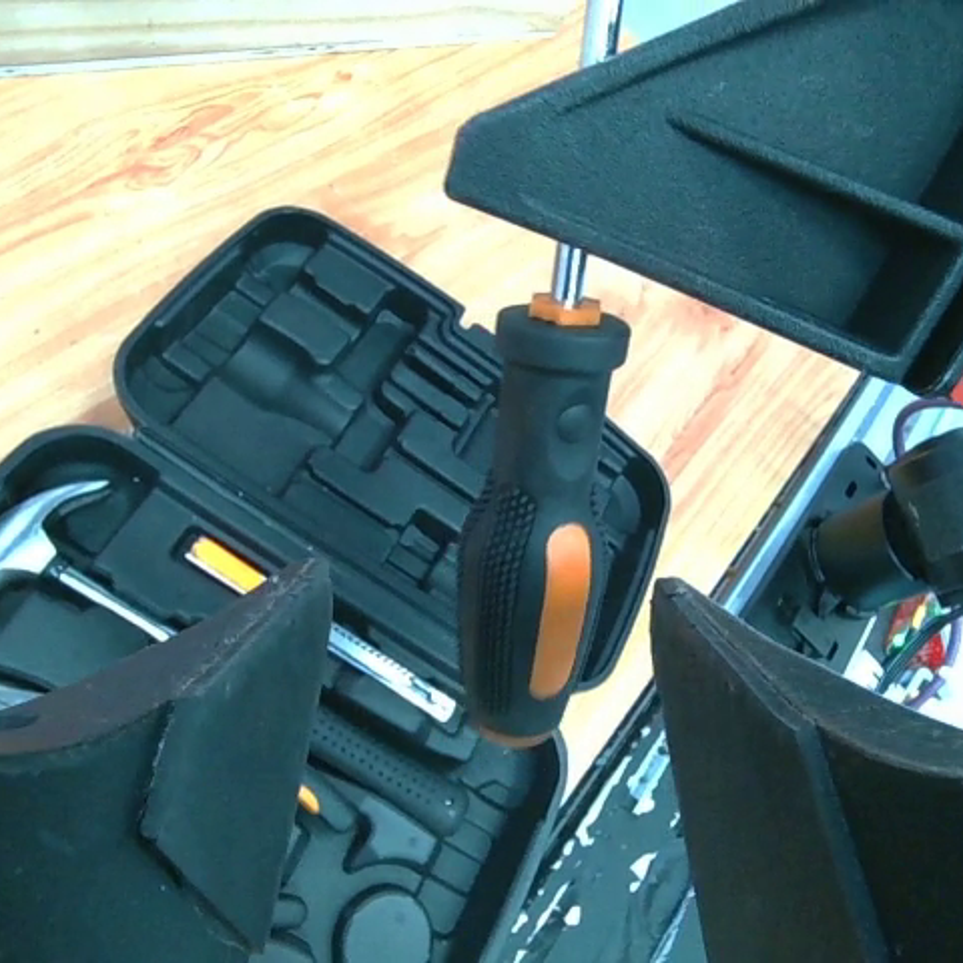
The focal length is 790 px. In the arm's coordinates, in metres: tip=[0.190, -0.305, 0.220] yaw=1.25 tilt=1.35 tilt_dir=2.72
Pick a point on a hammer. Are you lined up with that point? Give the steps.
Hammer: pixel (19, 552)
Going straight down, the gripper lands at: (487, 585)
Error right in the image ≈ -0.108 m
Error up in the image ≈ 0.050 m
Image right, in the arm's axes = (cos(yaw), sin(yaw)) = (cos(1.25), sin(1.25)) = (0.315, 0.949)
Image up, in the arm's axes = (-sin(yaw), cos(yaw)) = (-0.949, 0.315)
Move = error right × image right + error up × image up = -0.108 × (0.315, 0.949) + 0.050 × (-0.949, 0.315) = (-0.081, -0.087) m
Target = tip + move = (0.190, -0.305) + (-0.081, -0.087) = (0.109, -0.392) m
Distance to move = √((-0.081)² + (-0.087)²) = 0.119 m
Lined up (within 0.02 m)? 0.119 ≥ 0.02, so no
